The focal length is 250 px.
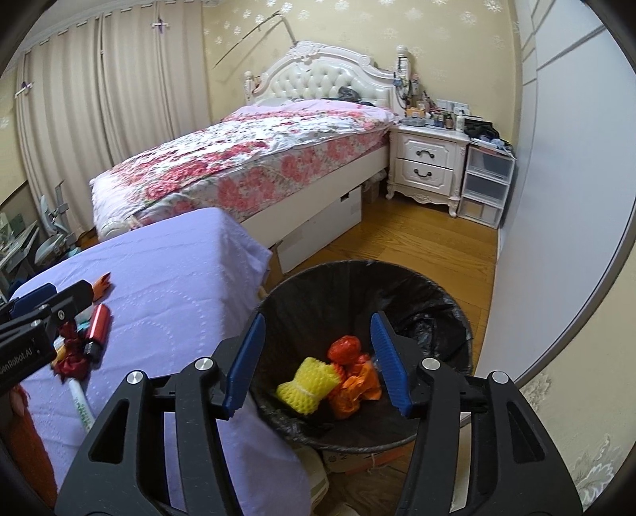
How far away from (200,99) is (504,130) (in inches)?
128.67

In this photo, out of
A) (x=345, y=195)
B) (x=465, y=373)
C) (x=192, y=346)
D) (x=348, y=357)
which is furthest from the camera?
(x=345, y=195)

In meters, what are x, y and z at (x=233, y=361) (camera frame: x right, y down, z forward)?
(-0.030, 0.037, 0.077)

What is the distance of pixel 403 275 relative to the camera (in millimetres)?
348

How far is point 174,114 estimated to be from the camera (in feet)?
7.205

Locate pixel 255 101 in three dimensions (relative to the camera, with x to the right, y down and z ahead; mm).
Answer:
(-729, -1786, 2341)

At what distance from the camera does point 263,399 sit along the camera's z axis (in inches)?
8.21

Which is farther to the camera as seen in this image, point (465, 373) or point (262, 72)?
point (262, 72)

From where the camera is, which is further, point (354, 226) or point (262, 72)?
point (262, 72)

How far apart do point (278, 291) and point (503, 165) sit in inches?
61.77

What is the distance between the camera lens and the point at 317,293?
36.3cm

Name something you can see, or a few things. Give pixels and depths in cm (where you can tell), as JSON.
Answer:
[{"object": "yellow foam net", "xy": [308, 387]}, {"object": "red wrapper", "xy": [345, 347], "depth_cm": 33.4}, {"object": "black-lined trash bin", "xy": [457, 314], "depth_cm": 26.7}]

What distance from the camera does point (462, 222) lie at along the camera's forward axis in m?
1.446

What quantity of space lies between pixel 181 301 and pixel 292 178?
0.790 meters

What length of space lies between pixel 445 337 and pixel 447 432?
0.886ft

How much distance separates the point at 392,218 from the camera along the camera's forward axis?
152.0cm

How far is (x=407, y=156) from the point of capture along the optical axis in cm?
145.8

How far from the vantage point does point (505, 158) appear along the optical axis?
43.16 inches
